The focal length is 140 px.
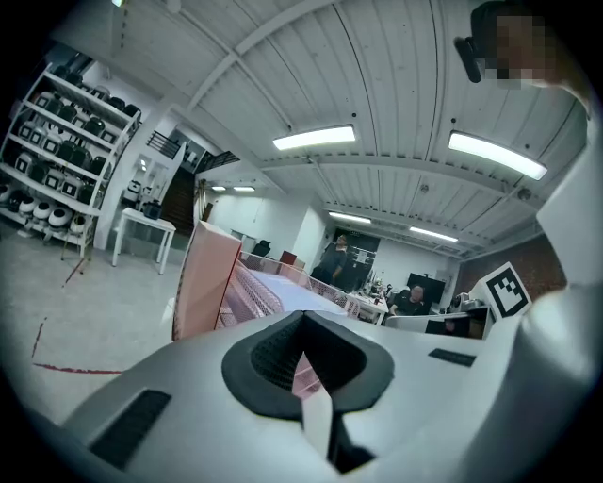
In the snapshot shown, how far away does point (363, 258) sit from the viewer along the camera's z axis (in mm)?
4510

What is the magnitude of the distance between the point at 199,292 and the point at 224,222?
5.723 m

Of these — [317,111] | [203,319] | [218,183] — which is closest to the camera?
[203,319]

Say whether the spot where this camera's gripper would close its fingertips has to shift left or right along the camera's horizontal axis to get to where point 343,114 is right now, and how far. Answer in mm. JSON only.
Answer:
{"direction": "right", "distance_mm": 512}

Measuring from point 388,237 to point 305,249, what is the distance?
2.759 m

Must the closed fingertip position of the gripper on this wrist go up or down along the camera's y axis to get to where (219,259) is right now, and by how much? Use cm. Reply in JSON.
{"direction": "up", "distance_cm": 2.4}

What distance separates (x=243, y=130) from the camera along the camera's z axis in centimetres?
222.8

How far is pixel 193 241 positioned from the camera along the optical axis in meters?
0.274

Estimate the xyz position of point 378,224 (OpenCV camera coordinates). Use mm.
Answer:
(2389, -507, 4147)

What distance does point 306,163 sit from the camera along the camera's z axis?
8.240ft

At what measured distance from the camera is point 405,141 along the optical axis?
139.5 cm

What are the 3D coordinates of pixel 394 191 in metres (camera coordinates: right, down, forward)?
(1.881, -1.006, 2.530)

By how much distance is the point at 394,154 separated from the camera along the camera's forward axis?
65.94 inches

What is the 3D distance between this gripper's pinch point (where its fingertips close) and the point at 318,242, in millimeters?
4510

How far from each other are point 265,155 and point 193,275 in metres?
3.467

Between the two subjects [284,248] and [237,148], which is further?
[284,248]

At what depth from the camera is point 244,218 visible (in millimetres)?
4679

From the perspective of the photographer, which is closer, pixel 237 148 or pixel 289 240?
pixel 237 148

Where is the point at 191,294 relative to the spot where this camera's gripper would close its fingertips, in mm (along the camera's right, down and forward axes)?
(-175, 28, 66)

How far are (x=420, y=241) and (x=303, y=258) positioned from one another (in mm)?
3838

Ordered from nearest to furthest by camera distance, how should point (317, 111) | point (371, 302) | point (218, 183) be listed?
point (317, 111), point (371, 302), point (218, 183)

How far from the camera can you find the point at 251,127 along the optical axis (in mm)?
2114

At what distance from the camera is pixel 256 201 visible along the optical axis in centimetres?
462.8

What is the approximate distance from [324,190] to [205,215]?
3727 millimetres

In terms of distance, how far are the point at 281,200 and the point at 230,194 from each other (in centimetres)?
270.2

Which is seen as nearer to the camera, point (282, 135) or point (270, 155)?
point (282, 135)

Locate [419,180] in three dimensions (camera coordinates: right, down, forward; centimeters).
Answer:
(197.7, -101.9, 188.7)
